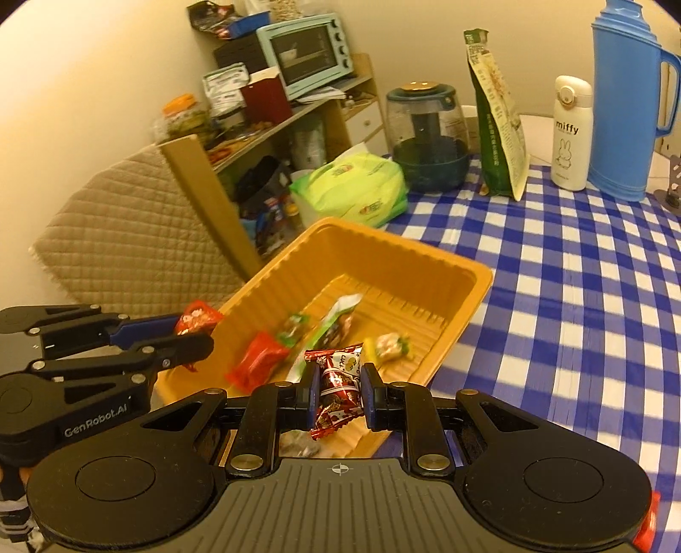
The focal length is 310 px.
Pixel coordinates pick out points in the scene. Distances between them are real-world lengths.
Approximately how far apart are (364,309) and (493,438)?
28.7 cm

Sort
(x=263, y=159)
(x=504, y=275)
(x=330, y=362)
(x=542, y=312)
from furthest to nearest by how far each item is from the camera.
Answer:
1. (x=263, y=159)
2. (x=504, y=275)
3. (x=542, y=312)
4. (x=330, y=362)

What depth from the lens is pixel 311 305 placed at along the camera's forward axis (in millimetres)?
374

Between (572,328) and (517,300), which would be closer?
(572,328)

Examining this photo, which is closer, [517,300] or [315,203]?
[517,300]

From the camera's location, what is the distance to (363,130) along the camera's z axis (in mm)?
1162

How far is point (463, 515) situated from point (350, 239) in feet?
1.07

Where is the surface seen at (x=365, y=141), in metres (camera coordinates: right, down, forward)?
(0.110, -0.625, 1.197)

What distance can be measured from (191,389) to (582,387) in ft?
1.25

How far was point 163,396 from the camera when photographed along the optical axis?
260 mm

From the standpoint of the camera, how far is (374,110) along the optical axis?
3.917 ft

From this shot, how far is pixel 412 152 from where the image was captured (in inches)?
16.37

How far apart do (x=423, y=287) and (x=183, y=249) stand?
715 mm

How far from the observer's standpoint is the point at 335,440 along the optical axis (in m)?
0.26

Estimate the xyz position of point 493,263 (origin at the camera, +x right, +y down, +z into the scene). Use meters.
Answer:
(0.181, -0.036, 0.343)

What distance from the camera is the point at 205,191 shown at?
74.8 centimetres

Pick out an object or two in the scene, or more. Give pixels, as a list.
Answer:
- blue flask (626, 106)

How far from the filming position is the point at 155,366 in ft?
0.47
